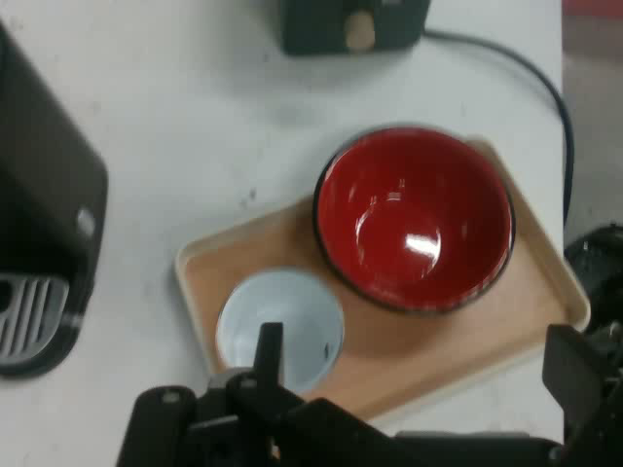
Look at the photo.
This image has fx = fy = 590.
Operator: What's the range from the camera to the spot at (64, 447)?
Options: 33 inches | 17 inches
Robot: 17 inches
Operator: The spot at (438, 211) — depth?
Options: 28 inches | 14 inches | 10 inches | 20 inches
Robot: 20 inches
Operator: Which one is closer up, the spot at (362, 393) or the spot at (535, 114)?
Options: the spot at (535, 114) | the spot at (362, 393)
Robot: the spot at (362, 393)
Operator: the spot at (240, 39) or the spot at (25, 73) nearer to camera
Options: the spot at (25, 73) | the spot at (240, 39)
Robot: the spot at (25, 73)
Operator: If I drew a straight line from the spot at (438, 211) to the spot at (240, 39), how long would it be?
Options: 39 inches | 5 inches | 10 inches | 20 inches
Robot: 10 inches
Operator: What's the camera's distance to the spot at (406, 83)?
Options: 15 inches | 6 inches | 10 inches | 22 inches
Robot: 22 inches
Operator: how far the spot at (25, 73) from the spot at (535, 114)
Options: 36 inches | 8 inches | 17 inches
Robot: 17 inches
